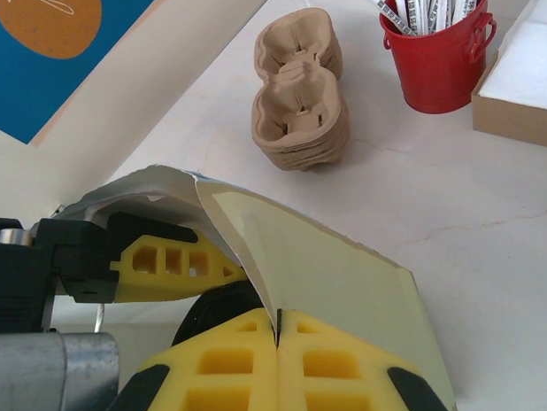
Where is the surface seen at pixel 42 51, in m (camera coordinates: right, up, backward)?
(-0.397, 0.264, -0.589)

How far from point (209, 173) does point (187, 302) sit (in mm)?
203

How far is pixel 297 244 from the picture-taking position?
0.409 feet

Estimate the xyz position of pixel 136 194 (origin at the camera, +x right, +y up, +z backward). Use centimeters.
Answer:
(-4.6, 0.4, -11.8)

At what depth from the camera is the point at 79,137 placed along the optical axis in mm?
696

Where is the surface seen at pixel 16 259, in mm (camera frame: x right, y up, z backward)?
(-82, -17, -110)

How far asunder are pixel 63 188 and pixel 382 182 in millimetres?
656

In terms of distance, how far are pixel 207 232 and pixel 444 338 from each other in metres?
0.257

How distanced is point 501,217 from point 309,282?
28.8cm

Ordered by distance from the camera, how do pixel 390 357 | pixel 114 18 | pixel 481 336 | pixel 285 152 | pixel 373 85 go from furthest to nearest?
pixel 114 18 > pixel 373 85 > pixel 285 152 > pixel 481 336 > pixel 390 357

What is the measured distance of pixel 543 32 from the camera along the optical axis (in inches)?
13.13

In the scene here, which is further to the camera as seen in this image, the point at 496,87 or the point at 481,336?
the point at 496,87

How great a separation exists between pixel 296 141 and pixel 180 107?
0.395 m

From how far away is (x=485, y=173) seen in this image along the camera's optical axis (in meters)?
0.349

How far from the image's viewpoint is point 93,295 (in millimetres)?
132

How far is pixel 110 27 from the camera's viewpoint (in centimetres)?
63.6

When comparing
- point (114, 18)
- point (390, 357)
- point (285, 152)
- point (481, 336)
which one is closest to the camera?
point (390, 357)

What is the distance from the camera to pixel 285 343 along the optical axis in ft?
0.234

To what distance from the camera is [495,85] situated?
329mm

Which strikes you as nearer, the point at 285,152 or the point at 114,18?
the point at 285,152

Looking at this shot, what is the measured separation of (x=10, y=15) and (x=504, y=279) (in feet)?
2.484

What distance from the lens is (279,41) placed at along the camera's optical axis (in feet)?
1.564

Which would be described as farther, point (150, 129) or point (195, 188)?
point (150, 129)
